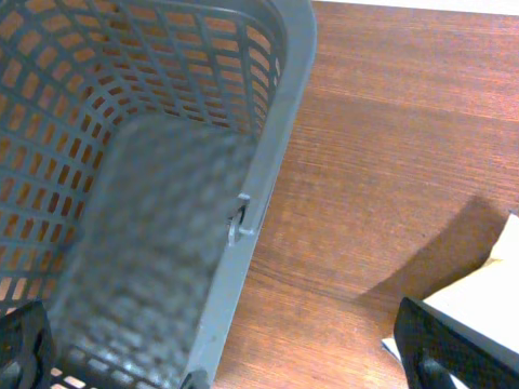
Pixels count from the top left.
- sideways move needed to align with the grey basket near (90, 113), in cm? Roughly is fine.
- Left 17 cm.
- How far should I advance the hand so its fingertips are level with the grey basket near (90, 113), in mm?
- 380 mm.
